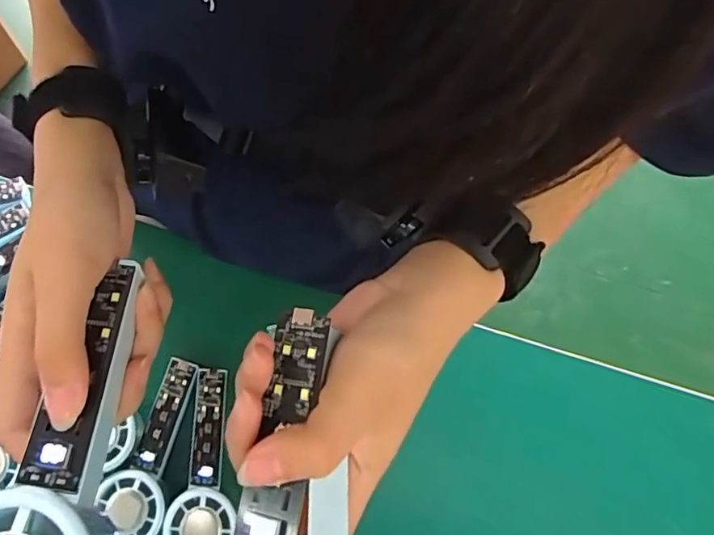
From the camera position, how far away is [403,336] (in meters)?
0.241

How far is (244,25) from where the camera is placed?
208 millimetres

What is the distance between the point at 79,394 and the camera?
0.203 metres

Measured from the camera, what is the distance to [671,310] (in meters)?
1.368

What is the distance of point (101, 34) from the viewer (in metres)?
0.234

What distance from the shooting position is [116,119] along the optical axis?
0.868 ft

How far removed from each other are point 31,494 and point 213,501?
0.290 metres

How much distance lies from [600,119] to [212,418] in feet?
1.303

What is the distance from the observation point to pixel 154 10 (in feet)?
0.662

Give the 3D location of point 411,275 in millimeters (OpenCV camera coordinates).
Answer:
(23, 3, 268)

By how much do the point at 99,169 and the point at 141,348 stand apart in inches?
3.36

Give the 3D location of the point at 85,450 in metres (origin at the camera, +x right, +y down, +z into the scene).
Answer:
(-0.104, 0.070, 0.204)

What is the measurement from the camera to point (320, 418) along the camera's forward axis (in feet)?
0.699

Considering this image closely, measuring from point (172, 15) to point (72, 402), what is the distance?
0.516ft

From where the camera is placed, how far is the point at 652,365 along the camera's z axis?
4.319 feet

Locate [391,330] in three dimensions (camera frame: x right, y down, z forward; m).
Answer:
(0.012, 0.025, 0.242)

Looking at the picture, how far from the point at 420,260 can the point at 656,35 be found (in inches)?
5.45

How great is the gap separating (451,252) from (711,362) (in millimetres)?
1289
